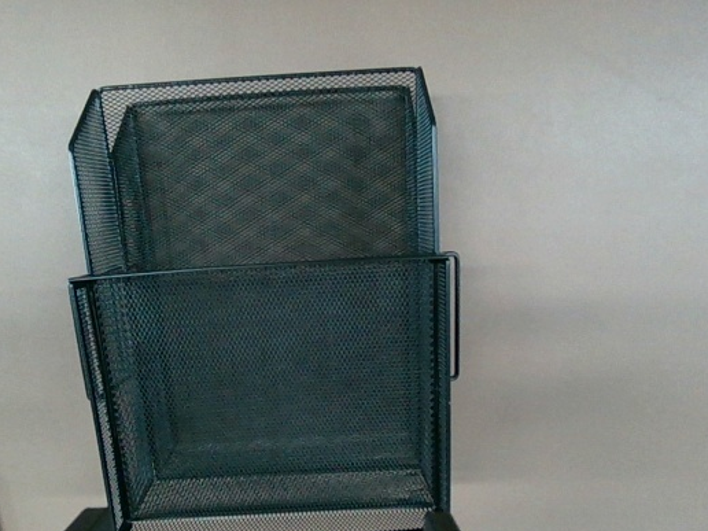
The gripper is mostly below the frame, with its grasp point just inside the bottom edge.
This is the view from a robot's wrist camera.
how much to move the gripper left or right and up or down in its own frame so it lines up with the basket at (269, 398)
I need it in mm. 23 millimetres left, 46 millimetres down
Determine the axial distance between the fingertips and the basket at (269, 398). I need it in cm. ~34.8 centimetres
